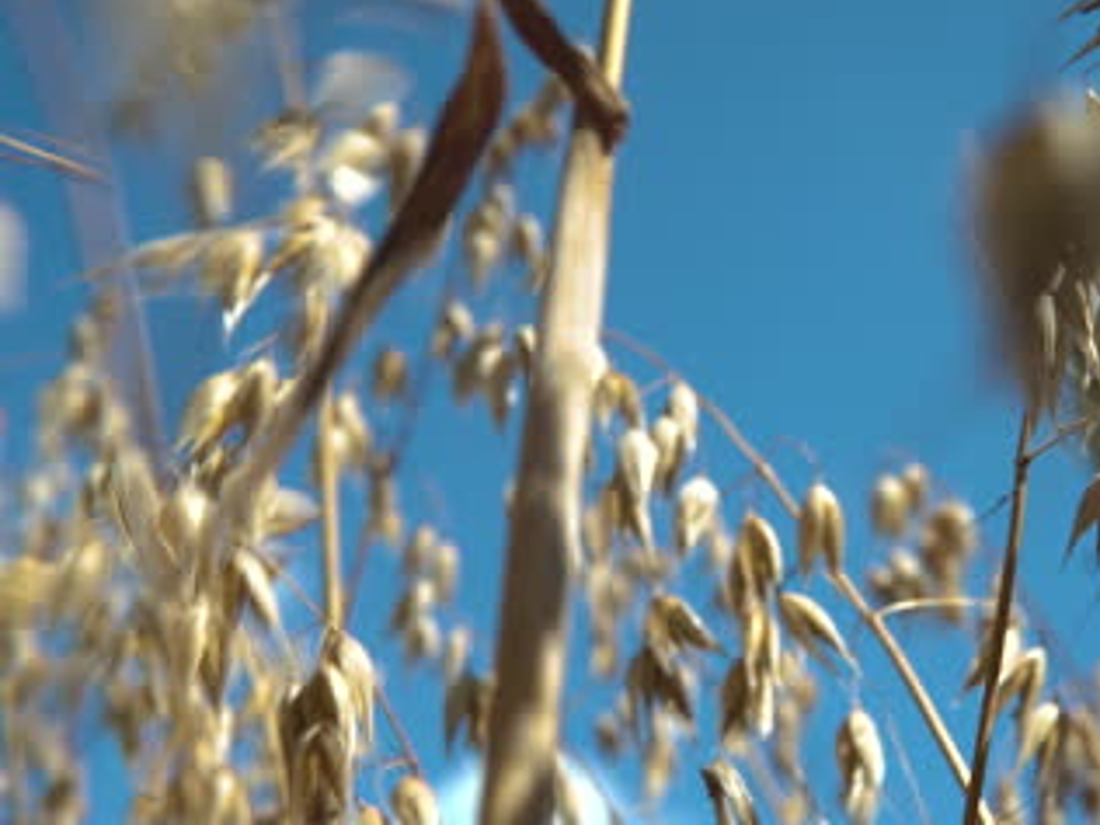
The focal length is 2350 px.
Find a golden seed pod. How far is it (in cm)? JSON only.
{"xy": [638, 478], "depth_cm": 46.8}
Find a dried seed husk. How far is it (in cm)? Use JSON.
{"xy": [1098, 506], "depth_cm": 39.8}
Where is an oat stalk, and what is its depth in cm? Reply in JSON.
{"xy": [328, 516], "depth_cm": 47.1}
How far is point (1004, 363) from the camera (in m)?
0.29
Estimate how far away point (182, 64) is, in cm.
27.8
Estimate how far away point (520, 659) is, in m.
0.26
